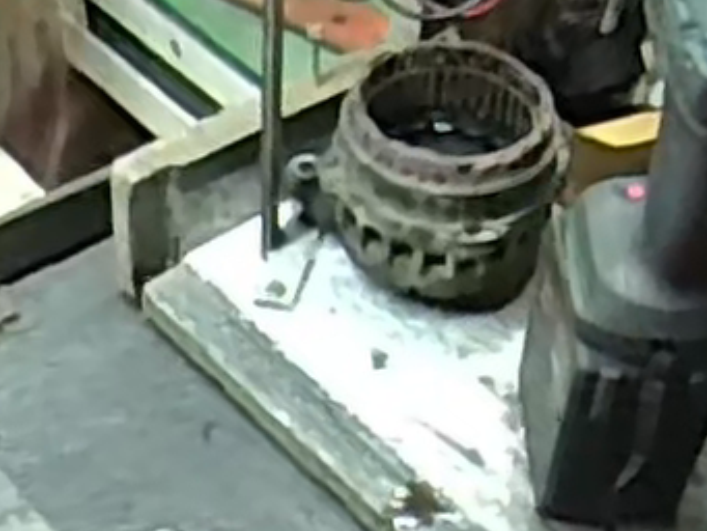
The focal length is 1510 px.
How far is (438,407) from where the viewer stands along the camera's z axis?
89.5 centimetres

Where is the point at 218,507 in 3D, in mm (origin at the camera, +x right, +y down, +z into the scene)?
(-77, 138, 868)

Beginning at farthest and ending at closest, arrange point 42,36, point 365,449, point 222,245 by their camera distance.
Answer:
point 42,36
point 222,245
point 365,449

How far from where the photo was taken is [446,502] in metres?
0.842

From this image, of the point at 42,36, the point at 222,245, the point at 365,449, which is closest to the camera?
the point at 365,449

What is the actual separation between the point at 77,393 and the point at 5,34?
1049 millimetres

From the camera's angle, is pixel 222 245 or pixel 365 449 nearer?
pixel 365 449

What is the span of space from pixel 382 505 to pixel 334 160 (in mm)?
210

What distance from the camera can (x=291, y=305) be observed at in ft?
3.082

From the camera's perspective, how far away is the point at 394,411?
89.1cm

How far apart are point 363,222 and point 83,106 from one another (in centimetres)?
102.1

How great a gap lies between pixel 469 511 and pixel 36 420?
26.8 cm

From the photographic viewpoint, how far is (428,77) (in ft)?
3.094

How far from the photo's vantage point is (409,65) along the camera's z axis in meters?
0.941

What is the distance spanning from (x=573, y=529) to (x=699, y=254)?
0.190 meters

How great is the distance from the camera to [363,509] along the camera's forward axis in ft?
2.748

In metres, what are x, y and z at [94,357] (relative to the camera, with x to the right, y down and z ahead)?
(-0.164, 0.058, 0.950)

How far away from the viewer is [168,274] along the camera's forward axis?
0.960 m

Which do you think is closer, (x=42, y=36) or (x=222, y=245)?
(x=222, y=245)

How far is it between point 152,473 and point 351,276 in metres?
0.180

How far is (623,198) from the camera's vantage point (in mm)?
747

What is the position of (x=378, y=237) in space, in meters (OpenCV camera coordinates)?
(0.014, -0.017, 0.894)
